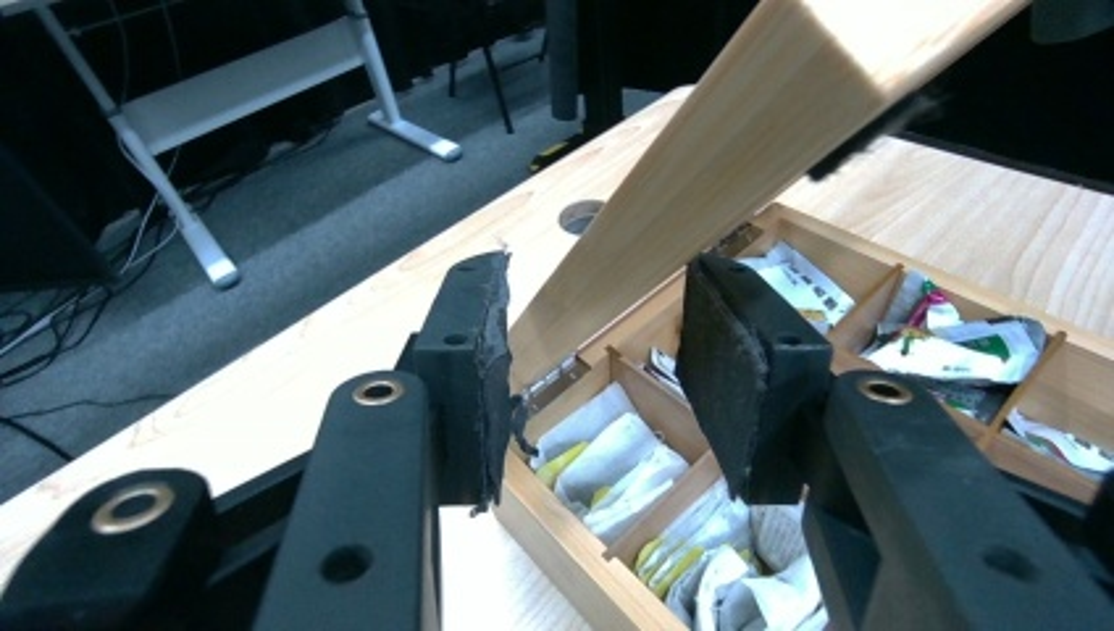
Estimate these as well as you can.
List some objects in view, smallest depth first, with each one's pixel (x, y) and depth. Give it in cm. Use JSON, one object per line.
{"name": "white tea bag packet", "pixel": [786, 598], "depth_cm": 19.6}
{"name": "white tea bag packet", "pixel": [723, 569], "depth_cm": 20.2}
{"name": "white tea bag packet", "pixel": [681, 600], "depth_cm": 21.1}
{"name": "white tea bag packet", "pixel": [613, 514], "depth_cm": 22.1}
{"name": "white tea bag packet", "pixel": [779, 540], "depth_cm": 22.6}
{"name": "white tea bag packet", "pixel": [1068, 448], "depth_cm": 23.2}
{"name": "wooden compartment box", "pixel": [1065, 390], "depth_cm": 25.5}
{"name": "white tea bag packet", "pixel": [626, 443], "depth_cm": 26.3}
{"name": "white tea bag packet", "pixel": [928, 356], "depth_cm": 26.4}
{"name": "white tea bag packet", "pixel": [584, 424], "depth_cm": 27.0}
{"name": "white tea bag packet", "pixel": [660, 366], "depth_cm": 29.0}
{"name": "white tea bag packet", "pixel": [797, 280], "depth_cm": 31.3}
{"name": "white metal desk frame", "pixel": [158, 122], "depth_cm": 157.9}

